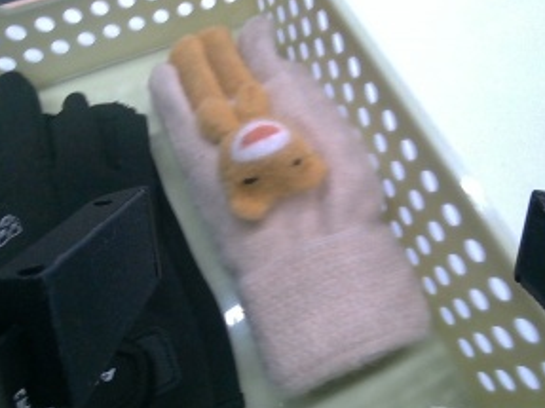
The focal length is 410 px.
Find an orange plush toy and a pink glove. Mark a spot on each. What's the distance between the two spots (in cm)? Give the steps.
Orange plush toy: at (274, 166), depth ≈ 16.4 cm
Pink glove: at (316, 260), depth ≈ 16.9 cm
Offset in the image plane ≈ 4.2 cm
Depth offset = 16.9 - 16.4 = 0.5 cm
Straight-line distance = sqrt(offset in the image plane^2 + depth offset^2) = sqrt(4.2^2 + 0.5^2) = 4.2 cm
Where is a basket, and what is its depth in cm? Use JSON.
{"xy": [494, 384], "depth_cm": 16.5}
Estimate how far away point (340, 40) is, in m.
0.182
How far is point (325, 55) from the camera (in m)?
0.199
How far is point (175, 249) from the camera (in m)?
0.197
